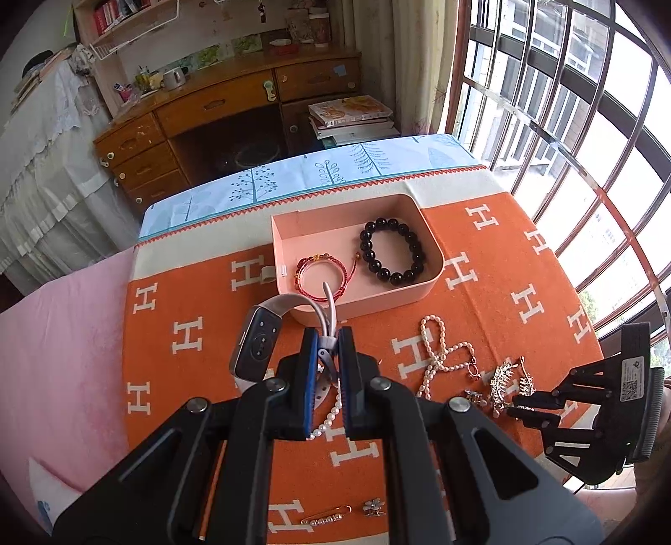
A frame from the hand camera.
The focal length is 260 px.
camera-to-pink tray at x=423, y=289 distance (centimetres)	25
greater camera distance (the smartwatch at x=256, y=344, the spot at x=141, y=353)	spot at x=141, y=353
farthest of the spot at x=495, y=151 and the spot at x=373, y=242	spot at x=495, y=151
